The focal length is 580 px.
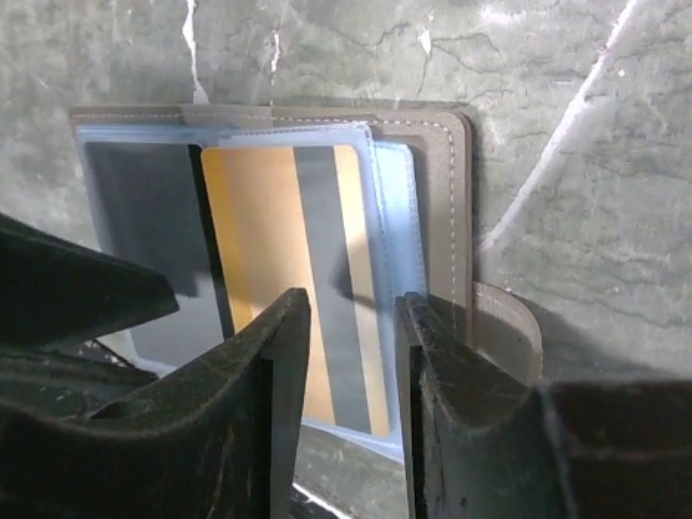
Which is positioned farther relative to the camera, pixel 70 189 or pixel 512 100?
pixel 70 189

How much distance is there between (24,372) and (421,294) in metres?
0.096

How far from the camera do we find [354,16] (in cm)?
13.8

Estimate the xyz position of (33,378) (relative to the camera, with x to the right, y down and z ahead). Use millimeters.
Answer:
(-74, 28, 141)

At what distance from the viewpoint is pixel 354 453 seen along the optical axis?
198 millimetres

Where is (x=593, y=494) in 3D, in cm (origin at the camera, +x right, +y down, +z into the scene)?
(1.3, 1.2, 3.0)

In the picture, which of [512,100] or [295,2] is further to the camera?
[295,2]

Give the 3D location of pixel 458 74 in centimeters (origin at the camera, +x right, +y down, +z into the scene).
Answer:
(2.5, -4.1, 12.6)

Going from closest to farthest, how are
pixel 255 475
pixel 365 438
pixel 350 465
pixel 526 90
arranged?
1. pixel 255 475
2. pixel 526 90
3. pixel 365 438
4. pixel 350 465

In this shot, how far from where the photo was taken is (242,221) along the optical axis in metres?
0.173

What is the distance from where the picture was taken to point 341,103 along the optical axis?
0.491ft

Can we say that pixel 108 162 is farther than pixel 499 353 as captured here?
Yes

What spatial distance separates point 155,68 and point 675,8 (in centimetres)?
15.7

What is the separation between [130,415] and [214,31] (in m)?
0.128

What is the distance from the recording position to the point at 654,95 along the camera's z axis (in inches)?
4.05

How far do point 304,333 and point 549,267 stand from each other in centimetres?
6.0

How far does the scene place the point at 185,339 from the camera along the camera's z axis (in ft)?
0.709

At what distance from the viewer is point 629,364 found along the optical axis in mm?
125

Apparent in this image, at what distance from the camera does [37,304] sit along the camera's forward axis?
182mm

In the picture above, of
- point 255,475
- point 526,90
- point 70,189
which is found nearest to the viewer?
point 255,475

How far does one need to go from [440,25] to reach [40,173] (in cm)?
22.5

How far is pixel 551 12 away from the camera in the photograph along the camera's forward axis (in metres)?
0.109
